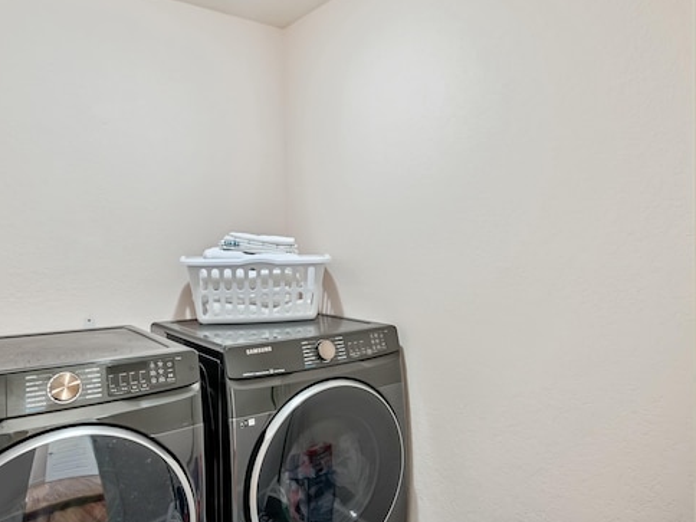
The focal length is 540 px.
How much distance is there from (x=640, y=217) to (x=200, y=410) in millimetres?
1214

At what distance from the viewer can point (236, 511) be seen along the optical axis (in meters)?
1.52

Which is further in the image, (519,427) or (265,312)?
(265,312)

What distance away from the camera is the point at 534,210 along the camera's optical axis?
148cm

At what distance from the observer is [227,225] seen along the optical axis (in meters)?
2.33

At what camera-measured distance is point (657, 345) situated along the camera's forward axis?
1.23m

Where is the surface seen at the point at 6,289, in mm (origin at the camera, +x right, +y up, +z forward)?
(-1164, -97, 1853)

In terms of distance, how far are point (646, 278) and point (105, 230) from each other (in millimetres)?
1789

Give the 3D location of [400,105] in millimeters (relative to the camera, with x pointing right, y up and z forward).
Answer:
(183, 541, 1872)

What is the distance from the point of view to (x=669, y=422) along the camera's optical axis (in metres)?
1.21

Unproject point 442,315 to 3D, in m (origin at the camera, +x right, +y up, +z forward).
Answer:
(0.31, -0.18, 1.75)

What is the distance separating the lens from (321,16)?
2.25 meters

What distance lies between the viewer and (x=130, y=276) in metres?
2.09

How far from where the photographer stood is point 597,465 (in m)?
1.35

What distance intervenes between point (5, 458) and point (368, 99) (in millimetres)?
1549

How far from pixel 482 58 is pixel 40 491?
5.23 feet

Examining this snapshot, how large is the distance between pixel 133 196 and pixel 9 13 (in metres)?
0.72

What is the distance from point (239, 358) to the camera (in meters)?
1.56

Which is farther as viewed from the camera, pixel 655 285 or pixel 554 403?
pixel 554 403

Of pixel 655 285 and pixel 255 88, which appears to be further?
pixel 255 88

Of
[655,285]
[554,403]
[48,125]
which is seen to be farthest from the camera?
[48,125]

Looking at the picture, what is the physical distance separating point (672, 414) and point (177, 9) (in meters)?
2.20

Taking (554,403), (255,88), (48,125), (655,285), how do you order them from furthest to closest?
(255,88) > (48,125) > (554,403) > (655,285)
